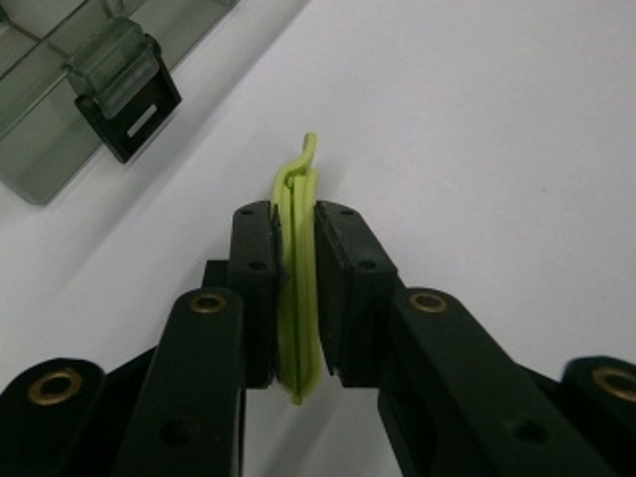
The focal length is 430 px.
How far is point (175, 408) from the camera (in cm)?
5.2
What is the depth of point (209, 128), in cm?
13.3
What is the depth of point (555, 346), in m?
0.11
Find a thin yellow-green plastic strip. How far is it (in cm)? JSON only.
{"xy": [295, 183], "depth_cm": 9.7}
